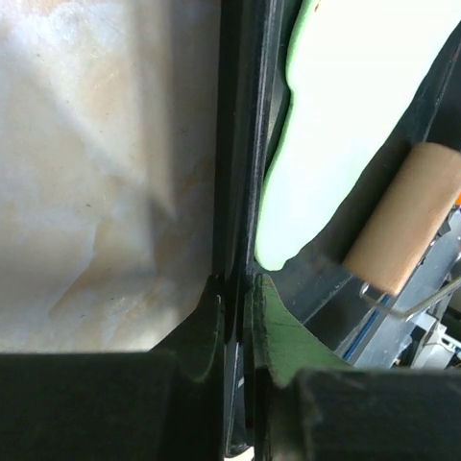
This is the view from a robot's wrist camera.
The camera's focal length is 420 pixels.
**In 3D, how far are the fingertips from the rolling pin near 404,223? No need to be exact. Answer in a sentence.**
The fingertips are 152 mm from the rolling pin near 404,223.

